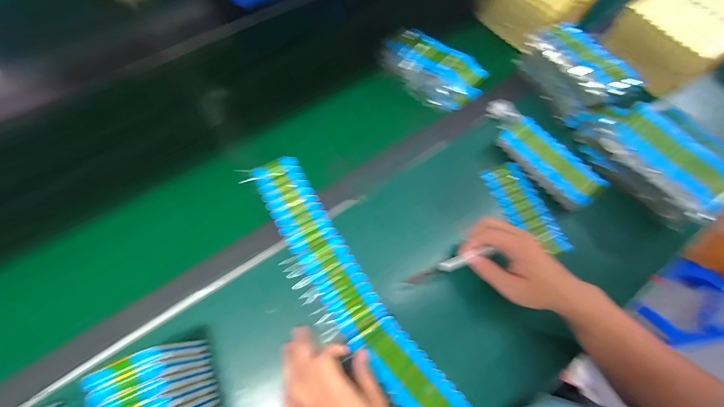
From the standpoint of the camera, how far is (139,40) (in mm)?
672

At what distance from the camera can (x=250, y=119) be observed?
773 millimetres

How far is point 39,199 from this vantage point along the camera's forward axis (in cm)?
56.1

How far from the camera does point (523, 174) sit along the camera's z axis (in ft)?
1.714

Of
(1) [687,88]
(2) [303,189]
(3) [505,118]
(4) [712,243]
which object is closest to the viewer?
(2) [303,189]

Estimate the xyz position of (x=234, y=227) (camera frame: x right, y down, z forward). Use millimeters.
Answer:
(-307, 59, 773)

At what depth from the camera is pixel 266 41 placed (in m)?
0.722

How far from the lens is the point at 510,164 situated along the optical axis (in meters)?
0.532

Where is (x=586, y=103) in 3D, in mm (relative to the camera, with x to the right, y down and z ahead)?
(368, -164, 526)

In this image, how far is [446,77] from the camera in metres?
0.546

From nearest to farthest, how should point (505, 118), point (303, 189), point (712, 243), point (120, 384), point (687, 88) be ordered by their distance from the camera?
point (120, 384), point (303, 189), point (505, 118), point (687, 88), point (712, 243)

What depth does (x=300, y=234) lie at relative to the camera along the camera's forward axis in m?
0.462

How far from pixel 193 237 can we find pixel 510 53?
767 millimetres

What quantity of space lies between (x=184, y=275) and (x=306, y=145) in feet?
1.300

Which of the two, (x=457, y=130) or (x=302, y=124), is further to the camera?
(x=302, y=124)

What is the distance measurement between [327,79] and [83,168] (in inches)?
20.63

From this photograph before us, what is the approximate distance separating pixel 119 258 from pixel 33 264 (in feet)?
0.394

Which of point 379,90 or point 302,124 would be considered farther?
point 302,124

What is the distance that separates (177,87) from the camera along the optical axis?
713mm

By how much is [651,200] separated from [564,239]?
0.150 meters

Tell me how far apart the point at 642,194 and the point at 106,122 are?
978mm

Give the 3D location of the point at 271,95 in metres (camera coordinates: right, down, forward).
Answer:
(-0.215, -0.258, 0.764)
